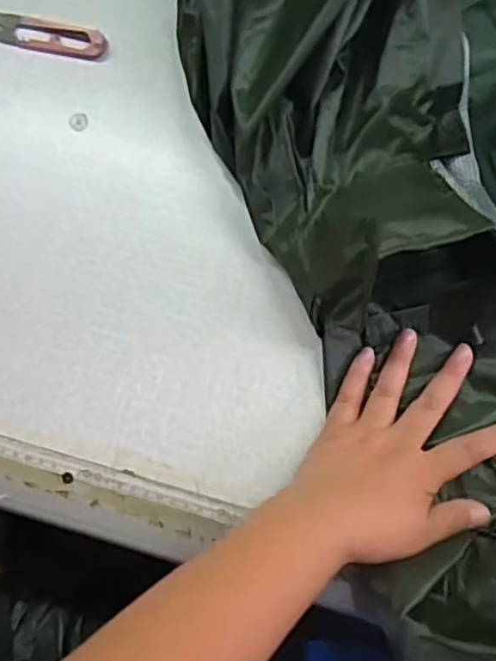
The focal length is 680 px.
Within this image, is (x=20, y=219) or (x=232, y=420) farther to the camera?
(x=20, y=219)

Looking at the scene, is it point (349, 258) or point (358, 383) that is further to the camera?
point (358, 383)

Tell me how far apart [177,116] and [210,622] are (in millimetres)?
354

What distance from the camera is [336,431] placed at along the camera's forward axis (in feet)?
1.45

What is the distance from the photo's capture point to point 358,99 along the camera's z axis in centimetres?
47.0

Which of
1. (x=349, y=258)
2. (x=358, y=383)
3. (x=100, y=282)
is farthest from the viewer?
(x=100, y=282)

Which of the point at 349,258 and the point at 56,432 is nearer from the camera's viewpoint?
the point at 349,258

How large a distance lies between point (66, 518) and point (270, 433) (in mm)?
157

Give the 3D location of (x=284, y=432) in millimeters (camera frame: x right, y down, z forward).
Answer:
(26, 71, 468)

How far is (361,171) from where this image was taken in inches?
17.96

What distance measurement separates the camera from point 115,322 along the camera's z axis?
501 millimetres

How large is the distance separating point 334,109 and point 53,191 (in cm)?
21.9

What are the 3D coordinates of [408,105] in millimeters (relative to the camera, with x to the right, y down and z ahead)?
(105, -147, 451)

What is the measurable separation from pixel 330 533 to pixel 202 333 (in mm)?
178

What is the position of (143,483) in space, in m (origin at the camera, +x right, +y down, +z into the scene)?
(-0.074, 0.108, 0.478)

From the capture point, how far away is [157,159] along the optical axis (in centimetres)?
51.6

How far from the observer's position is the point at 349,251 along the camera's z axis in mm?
418

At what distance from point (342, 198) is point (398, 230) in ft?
0.20

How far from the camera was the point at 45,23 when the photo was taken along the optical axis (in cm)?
54.8

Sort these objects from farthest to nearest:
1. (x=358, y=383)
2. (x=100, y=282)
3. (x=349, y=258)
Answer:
1. (x=100, y=282)
2. (x=358, y=383)
3. (x=349, y=258)

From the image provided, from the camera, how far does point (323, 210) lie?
45.5 cm

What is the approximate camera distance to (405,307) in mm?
464

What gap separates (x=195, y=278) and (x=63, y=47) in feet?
0.69
